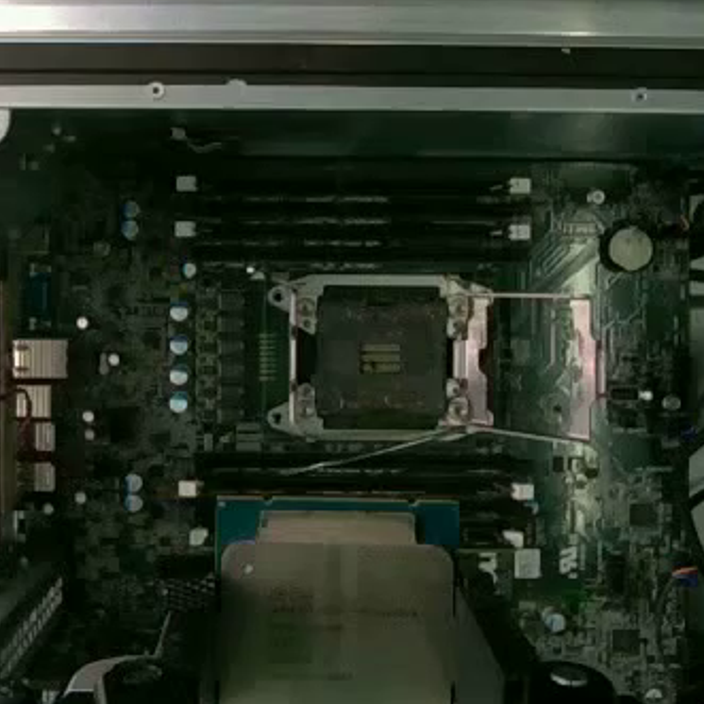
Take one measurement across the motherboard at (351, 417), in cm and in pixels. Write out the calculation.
True span ≈ 30.0 cm
Edge pixels: (17, 406), (680, 428)
Span in the image = √((680 - 17)² + (428 - 406)²) = 663 px
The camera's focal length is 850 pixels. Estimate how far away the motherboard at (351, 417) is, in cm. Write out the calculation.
Distance from the camera = focal length · true span / span in the image = 850 · 30.0 / 663 = 38.5 cm
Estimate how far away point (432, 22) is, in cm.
41.0
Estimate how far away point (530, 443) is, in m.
0.385
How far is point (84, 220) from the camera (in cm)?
38.8
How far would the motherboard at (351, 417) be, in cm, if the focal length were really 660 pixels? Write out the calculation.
Distance from the camera = focal length · true span / span in the image = 660 · 30.0 / 663 = 29.9 cm
